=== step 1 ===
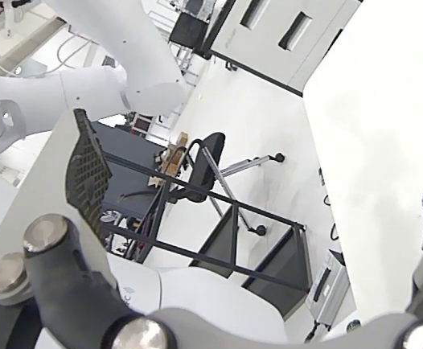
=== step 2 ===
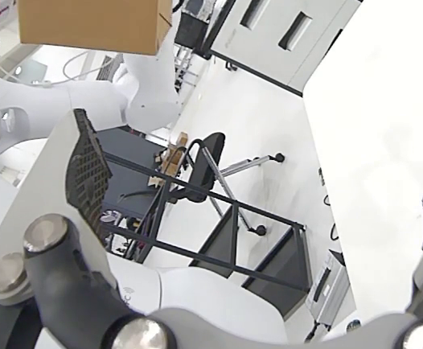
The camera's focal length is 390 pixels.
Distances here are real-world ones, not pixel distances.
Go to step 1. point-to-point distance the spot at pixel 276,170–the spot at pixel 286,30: 1612 mm
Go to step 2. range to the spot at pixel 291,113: 2699 mm
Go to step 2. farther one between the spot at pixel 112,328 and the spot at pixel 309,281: the spot at pixel 309,281
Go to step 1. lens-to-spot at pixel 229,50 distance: 1109 mm
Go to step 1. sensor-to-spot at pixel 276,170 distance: 2600 mm
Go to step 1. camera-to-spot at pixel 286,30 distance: 1047 mm
